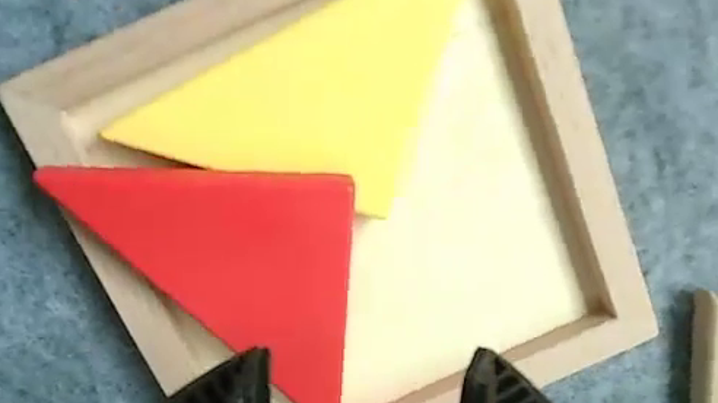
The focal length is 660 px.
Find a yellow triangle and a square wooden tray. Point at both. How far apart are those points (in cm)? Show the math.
Yellow triangle: pixel (315, 98), depth ≈ 14.9 cm
Square wooden tray: pixel (571, 98), depth ≈ 15.4 cm
Difference in the image plane ≈ 6.0 cm
Depth difference = 15.4 - 14.9 = 0.5 cm
Total distance = √(difference in the image plane² + depth difference²) = √(6.0² + 0.5²) = 6.0 cm
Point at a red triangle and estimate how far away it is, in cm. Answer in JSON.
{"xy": [244, 260], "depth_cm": 15.0}
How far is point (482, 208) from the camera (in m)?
0.17
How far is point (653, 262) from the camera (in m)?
0.18
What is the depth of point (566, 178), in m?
0.16
